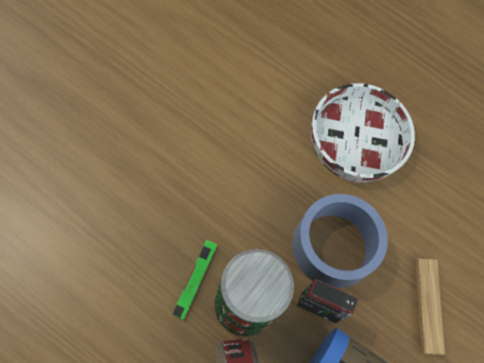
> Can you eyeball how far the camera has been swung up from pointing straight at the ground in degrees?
22
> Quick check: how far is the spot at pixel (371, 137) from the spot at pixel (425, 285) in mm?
188
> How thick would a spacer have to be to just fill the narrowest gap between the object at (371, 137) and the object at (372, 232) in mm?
34
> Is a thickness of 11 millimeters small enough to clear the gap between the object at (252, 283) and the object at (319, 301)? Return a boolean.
true
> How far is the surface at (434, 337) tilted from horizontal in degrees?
0
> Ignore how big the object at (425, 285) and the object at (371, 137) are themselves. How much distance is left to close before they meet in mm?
101
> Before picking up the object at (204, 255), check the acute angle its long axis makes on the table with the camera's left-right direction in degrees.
67
